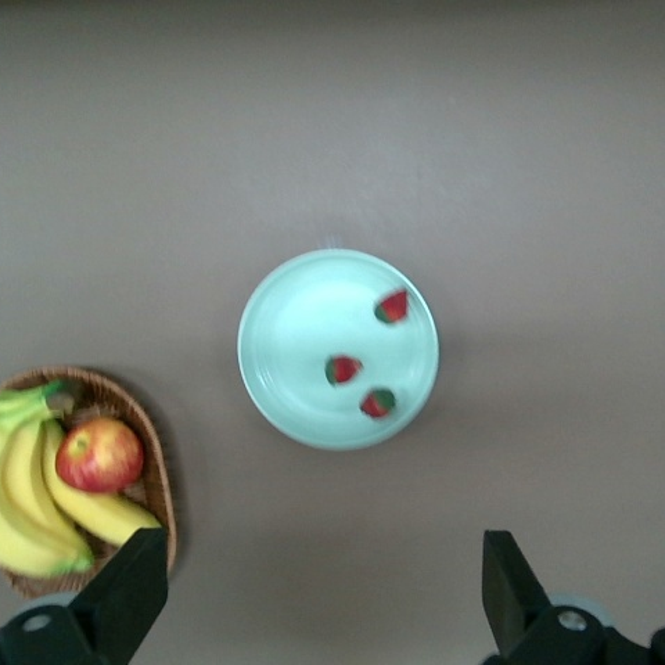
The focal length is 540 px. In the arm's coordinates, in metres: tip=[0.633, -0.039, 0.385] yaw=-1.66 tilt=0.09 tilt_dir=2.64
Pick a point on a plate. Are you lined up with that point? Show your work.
Plate: at (308, 315)
Spot straight below the gripper: (364, 334)
Gap right in the image ≈ -0.057 m
Gap up in the image ≈ 0.020 m
Image right, in the arm's axes = (cos(yaw), sin(yaw)) = (cos(-1.66), sin(-1.66)) = (-0.089, -0.996)
Image up, in the arm's axes = (-sin(yaw), cos(yaw)) = (0.996, -0.089)
Move = gap right × image right + gap up × image up = -0.057 × (-0.089, -0.996) + 0.020 × (0.996, -0.089) = (0.025, 0.055) m
New position = tip + move = (0.633, -0.039) + (0.025, 0.055) = (0.658, 0.016) m
Length of the move = √(0.025² + 0.055²) = 0.060 m
Lined up (within 0.02 m)? 0.060 ≥ 0.02, so no
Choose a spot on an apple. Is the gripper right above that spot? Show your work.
Apple: at (99, 460)
Spot straight below the gripper: (364, 334)
Gap right in the image ≈ -0.253 m
Gap up in the image ≈ -0.108 m
Image right, in the arm's axes = (cos(yaw), sin(yaw)) = (cos(-1.66), sin(-1.66)) = (-0.089, -0.996)
Image up, in the arm's axes = (-sin(yaw), cos(yaw)) = (0.996, -0.089)
Move = gap right × image right + gap up × image up = -0.253 × (-0.089, -0.996) + (-0.108) × (0.996, -0.089) = (-0.085, 0.262) m
New position = tip + move = (0.633, -0.039) + (-0.085, 0.262) = (0.548, 0.223) m
Length of the move = √((-0.085)² + 0.262²) = 0.275 m
Lined up (within 0.02 m)? 0.275 ≥ 0.02, so no
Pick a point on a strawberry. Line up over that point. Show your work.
Strawberry: at (391, 311)
Spot straight below the gripper: (364, 334)
Gap right in the image ≈ 0.027 m
Gap up in the image ≈ 0.024 m
Image right, in the arm's axes = (cos(yaw), sin(yaw)) = (cos(-1.66), sin(-1.66)) = (-0.089, -0.996)
Image up, in the arm's axes = (-sin(yaw), cos(yaw)) = (0.996, -0.089)
Move = gap right × image right + gap up × image up = 0.027 × (-0.089, -0.996) + 0.024 × (0.996, -0.089) = (0.022, -0.029) m
New position = tip + move = (0.633, -0.039) + (0.022, -0.029) = (0.655, -0.068) m
Length of the move = √(0.022² + (-0.029)²) = 0.036 m
Already lined up (within 0.02 m)? 0.036 ≥ 0.02, so no
